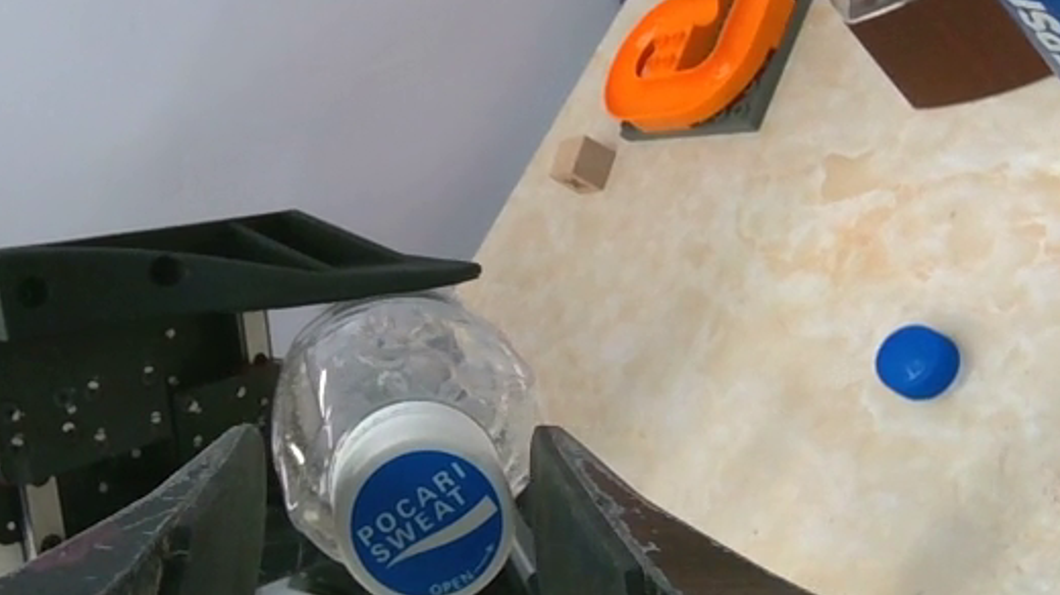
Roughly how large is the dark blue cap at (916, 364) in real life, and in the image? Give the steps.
Physical span ≈ 3.1 cm
Edge pixels: (901, 396), (934, 329)
Apparent span = √((934 - 901)² + (396 - 329)²) = 75 px
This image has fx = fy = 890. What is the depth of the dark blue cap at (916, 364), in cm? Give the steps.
Depth = focal length × physical span / apparent span = 890 × 3.1 / 75 = 36.8 cm
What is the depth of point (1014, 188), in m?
0.365
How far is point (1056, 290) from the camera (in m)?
0.334
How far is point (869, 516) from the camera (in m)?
0.365
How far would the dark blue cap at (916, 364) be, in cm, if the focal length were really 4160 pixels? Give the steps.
Depth = focal length × physical span / apparent span = 4160 × 3.1 / 75 = 171.9 cm
